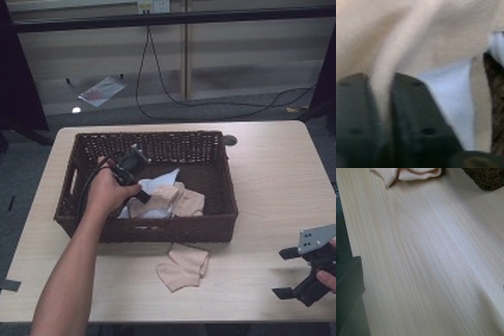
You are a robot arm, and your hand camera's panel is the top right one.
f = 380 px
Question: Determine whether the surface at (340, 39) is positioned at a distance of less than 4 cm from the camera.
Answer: No

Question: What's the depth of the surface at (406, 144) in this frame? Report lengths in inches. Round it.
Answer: Somewhere near 3 in.

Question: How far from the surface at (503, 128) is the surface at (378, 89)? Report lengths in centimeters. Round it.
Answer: It's about 8 cm.

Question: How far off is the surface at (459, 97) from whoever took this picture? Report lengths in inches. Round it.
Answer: 6 in.

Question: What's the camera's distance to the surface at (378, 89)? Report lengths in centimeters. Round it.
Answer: It's 10 cm away.

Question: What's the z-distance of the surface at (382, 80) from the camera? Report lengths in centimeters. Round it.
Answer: It's roughly 10 cm from the lens.

